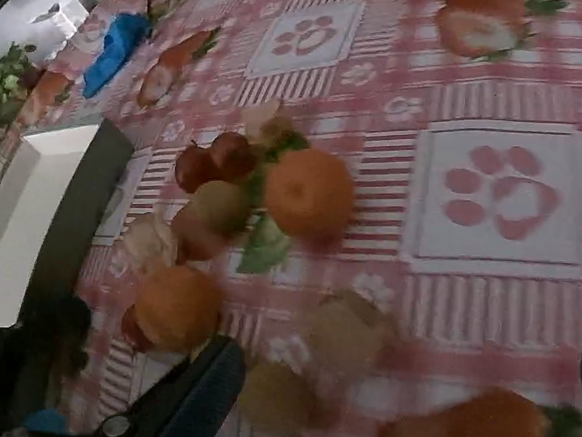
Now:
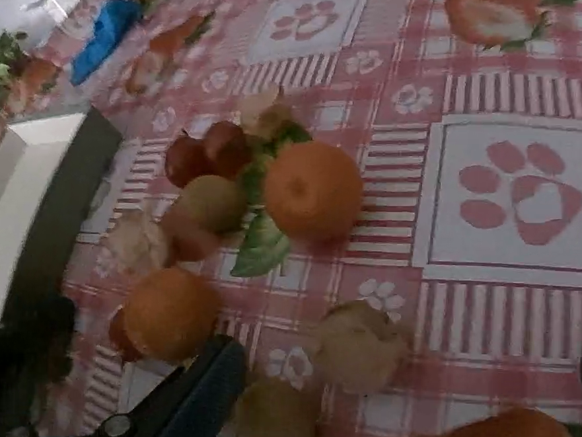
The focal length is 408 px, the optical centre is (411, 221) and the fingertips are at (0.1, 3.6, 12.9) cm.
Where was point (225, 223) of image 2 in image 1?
[230, 225]
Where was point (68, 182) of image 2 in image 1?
[82, 190]
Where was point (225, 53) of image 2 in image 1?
[230, 67]
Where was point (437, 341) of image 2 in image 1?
[421, 328]
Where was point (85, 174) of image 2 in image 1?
[98, 183]
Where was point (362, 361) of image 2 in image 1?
[354, 349]
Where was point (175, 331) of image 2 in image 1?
[180, 329]
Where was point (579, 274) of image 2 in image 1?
[555, 266]
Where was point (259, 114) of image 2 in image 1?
[262, 125]
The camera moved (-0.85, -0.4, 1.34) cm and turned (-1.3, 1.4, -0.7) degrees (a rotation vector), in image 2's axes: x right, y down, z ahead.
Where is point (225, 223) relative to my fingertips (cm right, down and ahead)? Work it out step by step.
In image 1: (230, 225)
Lens distortion: too large to triangulate
Depth by eye ≈ 15.9 cm
Right of the camera ≈ -7.8 cm
Down from the camera ≈ 0.1 cm
Offset = (right, down, depth) - fingertips = (-7.8, 0.1, 15.9) - (0.1, 3.6, 12.9) = (-7.9, -3.5, 3.0) cm
Would closing now pinch that exact spot? no
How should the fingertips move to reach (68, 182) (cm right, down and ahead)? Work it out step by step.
In image 1: (82, 190)
Lens distortion: too large to triangulate
Depth by eye ≈ 18.1 cm
Right of the camera ≈ -20.7 cm
Down from the camera ≈ -2.4 cm
Offset = (right, down, depth) - fingertips = (-20.7, -2.4, 18.1) - (0.1, 3.6, 12.9) = (-20.8, -6.0, 5.2) cm
Would closing now pinch that exact spot? no
